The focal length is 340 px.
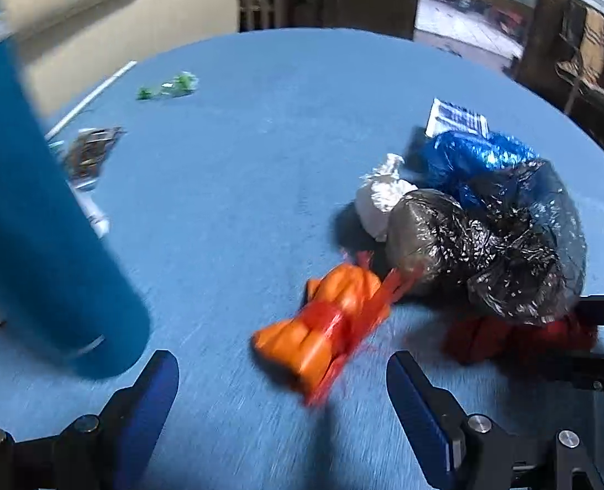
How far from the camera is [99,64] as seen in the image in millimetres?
456

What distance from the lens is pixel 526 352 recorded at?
146 millimetres

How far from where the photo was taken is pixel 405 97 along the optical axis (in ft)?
1.252

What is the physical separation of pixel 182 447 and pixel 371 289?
0.406 ft

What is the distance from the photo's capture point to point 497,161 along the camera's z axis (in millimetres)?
196

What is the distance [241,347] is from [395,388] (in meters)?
0.098

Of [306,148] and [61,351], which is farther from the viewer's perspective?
[306,148]

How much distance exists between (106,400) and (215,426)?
6.4 centimetres

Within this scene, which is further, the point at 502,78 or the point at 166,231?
the point at 502,78

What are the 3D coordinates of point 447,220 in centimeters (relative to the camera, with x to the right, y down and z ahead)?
(7.8, -1.4, 16.9)

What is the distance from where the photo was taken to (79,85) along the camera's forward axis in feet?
1.420

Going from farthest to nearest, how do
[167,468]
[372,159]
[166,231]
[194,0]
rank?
1. [194,0]
2. [372,159]
3. [166,231]
4. [167,468]

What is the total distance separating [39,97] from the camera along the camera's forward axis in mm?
369

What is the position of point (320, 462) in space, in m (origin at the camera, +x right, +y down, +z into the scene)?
(0.011, 0.103, 0.138)

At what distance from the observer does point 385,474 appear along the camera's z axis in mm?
133

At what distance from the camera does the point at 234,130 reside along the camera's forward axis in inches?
12.35

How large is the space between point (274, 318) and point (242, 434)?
68 millimetres
